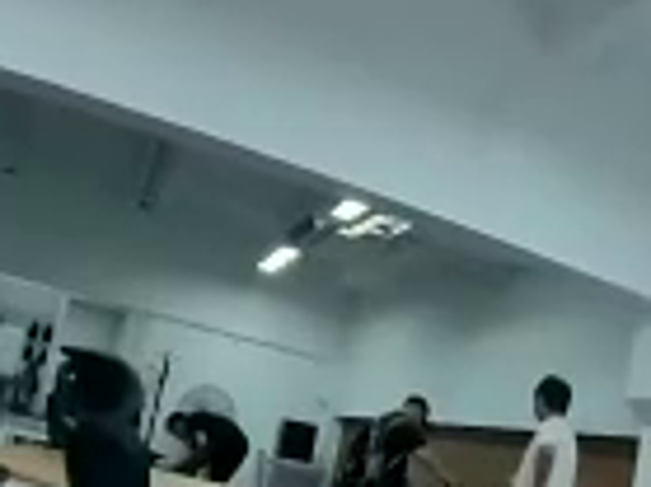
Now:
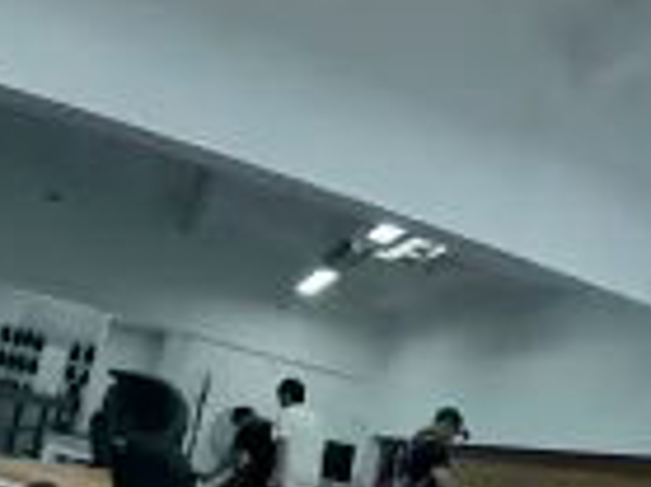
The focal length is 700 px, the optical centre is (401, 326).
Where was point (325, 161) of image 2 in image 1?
[288, 135]
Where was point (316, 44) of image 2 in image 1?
[279, 14]
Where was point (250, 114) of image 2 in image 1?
[211, 85]
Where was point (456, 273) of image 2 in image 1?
[420, 251]
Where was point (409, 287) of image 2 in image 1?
[372, 265]
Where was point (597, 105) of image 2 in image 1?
[564, 81]
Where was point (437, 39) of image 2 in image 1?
[404, 12]
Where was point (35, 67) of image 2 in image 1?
out of view
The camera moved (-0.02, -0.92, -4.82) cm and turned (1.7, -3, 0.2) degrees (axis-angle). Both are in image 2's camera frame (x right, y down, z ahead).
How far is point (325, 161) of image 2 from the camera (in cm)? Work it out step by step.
Match in image 1: (288, 135)
Lens distortion: small
Without the rotation = (288, 135) rotated by (-1.7, 3, -0.2) degrees = (325, 159)
Disparity in y = 159 - 161 = -2 px, too small to triangulate
Depth ≈ 292.0 cm
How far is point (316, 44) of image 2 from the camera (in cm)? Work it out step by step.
Match in image 1: (279, 14)
Lens distortion: too large to triangulate
Depth ≈ 295.5 cm
